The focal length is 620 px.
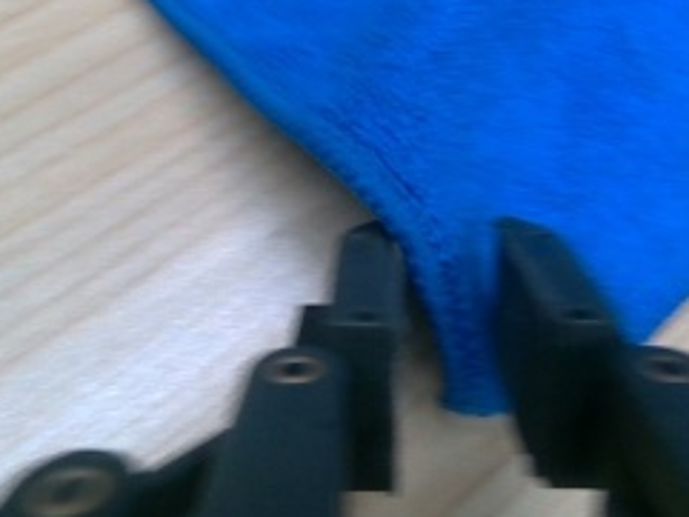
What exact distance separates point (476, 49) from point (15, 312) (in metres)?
0.101

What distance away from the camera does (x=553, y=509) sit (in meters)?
0.111

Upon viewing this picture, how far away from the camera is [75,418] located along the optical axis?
0.354 ft

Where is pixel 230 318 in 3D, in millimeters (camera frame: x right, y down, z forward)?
(-21, 11, 116)

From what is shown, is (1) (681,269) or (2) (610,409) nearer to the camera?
(2) (610,409)

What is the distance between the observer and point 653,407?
0.203 ft

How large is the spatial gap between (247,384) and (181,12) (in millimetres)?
96

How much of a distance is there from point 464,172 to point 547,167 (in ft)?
0.060

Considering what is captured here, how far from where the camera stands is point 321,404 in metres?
0.065

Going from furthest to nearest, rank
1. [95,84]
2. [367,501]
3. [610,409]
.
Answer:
[95,84]
[367,501]
[610,409]

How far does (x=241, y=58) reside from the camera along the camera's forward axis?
120 millimetres

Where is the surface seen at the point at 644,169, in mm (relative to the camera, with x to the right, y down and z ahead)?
(61, -18, 121)

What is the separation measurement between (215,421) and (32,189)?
0.056 metres

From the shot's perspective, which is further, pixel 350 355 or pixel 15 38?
pixel 15 38

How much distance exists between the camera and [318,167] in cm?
11.8

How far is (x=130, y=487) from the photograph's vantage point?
0.061 m

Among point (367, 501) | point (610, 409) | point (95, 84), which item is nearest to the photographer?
point (610, 409)

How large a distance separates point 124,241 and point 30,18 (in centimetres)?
5.6

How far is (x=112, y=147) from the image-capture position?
12.5 cm

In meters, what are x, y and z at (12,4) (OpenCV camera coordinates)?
(-0.070, -0.054, 0.134)

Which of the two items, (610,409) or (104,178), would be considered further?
(104,178)

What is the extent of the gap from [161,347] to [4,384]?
0.085 feet

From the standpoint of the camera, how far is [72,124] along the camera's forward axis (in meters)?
0.126
